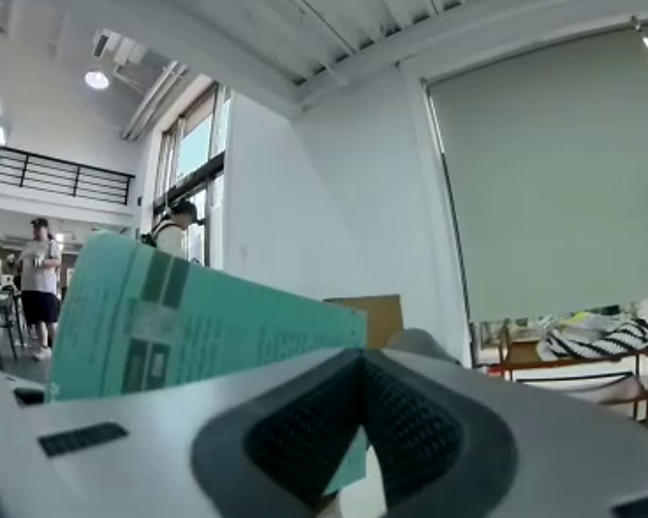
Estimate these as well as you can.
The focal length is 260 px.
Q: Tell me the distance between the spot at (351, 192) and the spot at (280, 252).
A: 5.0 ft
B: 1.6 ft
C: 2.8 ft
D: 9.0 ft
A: C
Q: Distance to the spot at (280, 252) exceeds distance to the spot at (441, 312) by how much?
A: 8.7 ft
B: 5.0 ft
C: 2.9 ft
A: C
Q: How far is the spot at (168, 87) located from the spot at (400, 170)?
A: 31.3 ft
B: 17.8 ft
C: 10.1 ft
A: B
